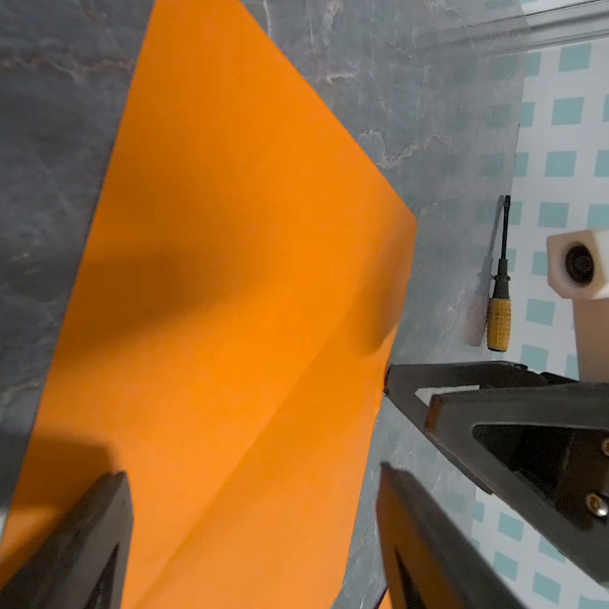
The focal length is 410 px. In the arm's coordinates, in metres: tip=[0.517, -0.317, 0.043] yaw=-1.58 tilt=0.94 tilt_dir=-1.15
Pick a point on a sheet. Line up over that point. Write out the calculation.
Sheet: at (222, 229)
Going straight down, the gripper lands at: (173, 460)
Gap right in the picture ~ 0.016 m
Gap up in the picture ~ 0.057 m
Picture right, in the arm's axes = (cos(yaw), sin(yaw)) = (cos(-1.58), sin(-1.58)) = (-0.009, -1.000)
Picture up, in the arm's axes = (-sin(yaw), cos(yaw)) = (1.000, -0.009)
Move = gap right * picture right + gap up * picture up = 0.016 * (-0.009, -1.000) + 0.057 * (1.000, -0.009) = (0.057, -0.017) m
Target = tip + move = (0.517, -0.317) + (0.057, -0.017) = (0.574, -0.334) m
Distance to move = sqrt(0.057**2 + (-0.017)**2) = 0.059 m
Lined up before moving (within 0.02 m)? 0.059 >= 0.02, so no
